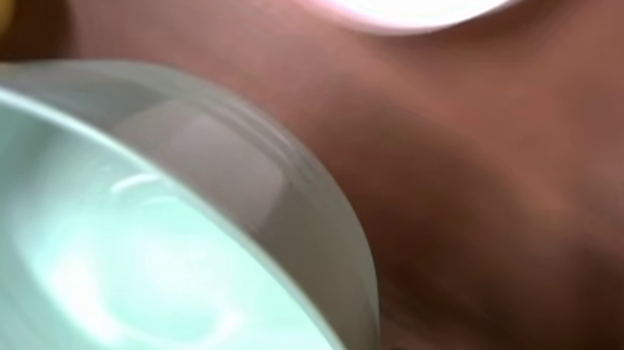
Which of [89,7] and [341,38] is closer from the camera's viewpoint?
[341,38]

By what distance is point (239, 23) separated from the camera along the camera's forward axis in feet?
0.77

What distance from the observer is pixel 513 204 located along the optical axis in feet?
0.74

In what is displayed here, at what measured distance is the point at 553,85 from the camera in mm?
208

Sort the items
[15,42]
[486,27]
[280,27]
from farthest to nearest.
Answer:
[15,42]
[280,27]
[486,27]

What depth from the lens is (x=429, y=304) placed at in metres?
0.25

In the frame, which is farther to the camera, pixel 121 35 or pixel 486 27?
pixel 121 35

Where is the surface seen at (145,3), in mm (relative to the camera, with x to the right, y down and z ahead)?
(-73, -76, 243)

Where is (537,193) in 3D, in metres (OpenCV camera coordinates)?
(0.101, 0.008, 0.222)

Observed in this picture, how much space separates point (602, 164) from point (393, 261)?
10.5 cm

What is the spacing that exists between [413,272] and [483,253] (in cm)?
3.5

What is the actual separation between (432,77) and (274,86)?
0.07 meters

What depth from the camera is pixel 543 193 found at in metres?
0.22

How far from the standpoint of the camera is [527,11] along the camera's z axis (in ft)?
0.67

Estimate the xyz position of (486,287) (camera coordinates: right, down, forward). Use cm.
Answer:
(8.4, 5.4, 24.0)

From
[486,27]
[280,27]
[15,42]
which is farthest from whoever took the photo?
[15,42]

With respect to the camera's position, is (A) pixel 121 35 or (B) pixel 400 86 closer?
(B) pixel 400 86

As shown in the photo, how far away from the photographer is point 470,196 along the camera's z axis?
0.754 feet

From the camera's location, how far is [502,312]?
24.1cm

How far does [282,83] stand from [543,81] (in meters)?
0.11

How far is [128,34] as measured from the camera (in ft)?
0.82

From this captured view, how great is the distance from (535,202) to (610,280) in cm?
5.3

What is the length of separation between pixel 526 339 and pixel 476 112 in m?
0.12
